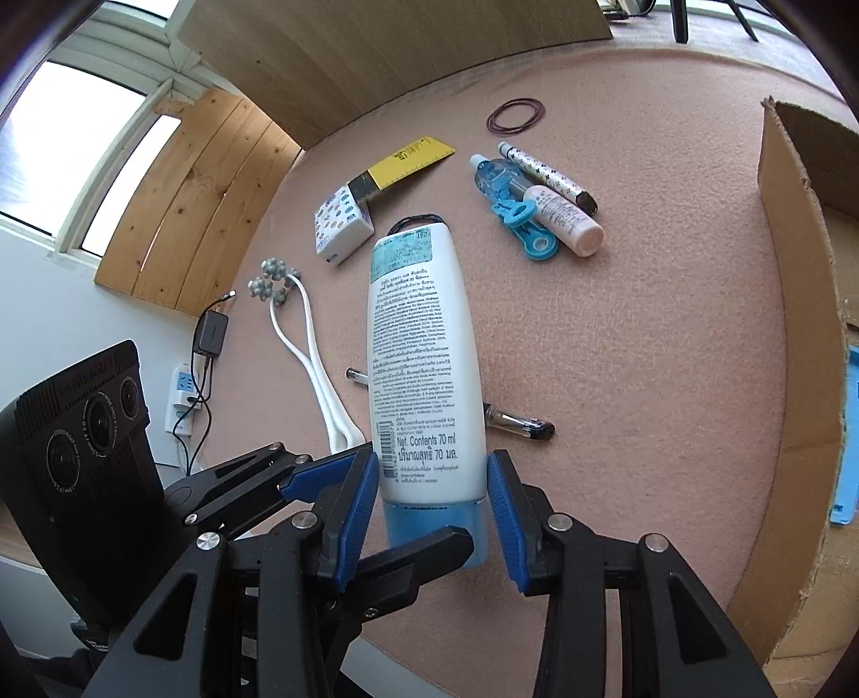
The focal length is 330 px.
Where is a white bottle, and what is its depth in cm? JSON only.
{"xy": [422, 352], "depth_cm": 10.9}
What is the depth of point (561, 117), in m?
0.183
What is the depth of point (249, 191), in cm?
47.3
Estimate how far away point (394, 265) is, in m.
0.118
